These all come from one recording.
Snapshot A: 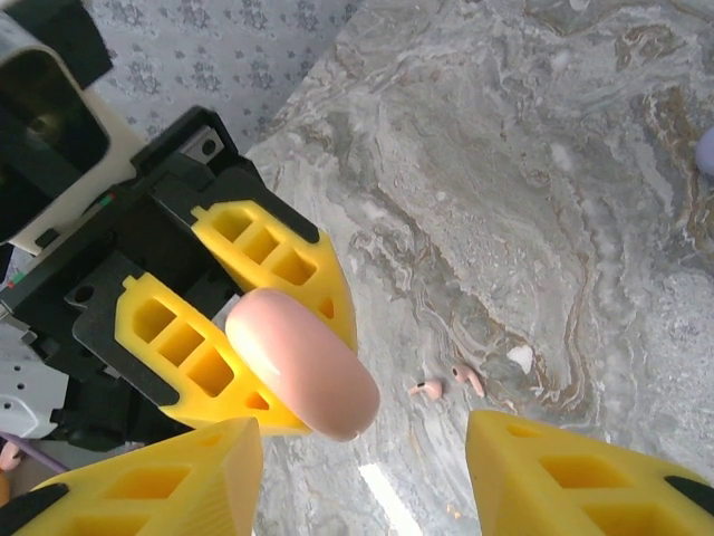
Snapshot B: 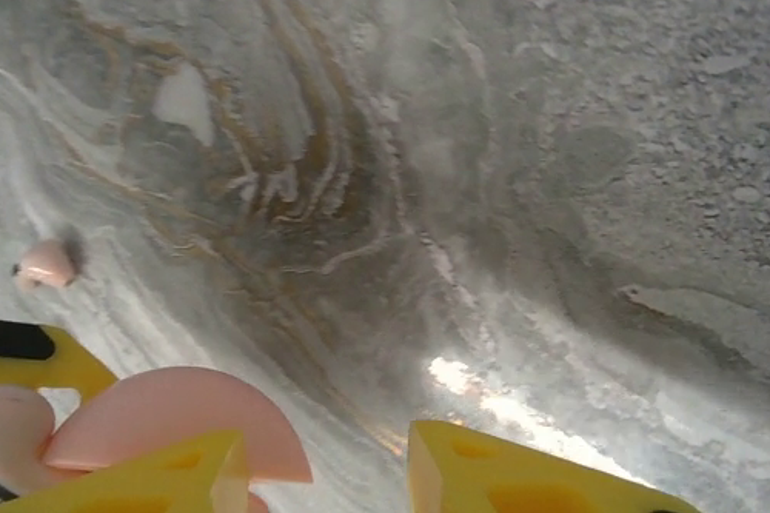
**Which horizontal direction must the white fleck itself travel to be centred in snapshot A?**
left

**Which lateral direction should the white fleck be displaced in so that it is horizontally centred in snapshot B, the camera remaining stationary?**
right

